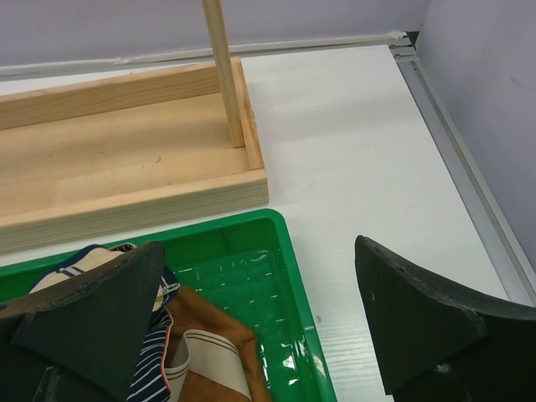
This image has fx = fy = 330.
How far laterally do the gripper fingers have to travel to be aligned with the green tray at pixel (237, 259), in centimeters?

Just about 3.0 cm left.

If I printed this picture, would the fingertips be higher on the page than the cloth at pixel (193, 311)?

Yes.

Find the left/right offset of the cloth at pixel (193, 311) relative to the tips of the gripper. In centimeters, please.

Looks like 6.9 cm left.

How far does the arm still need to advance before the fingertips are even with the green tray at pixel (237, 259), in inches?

About 4.2 in, forward only.

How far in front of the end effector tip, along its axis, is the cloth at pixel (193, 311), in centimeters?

Approximately 4.4 cm.

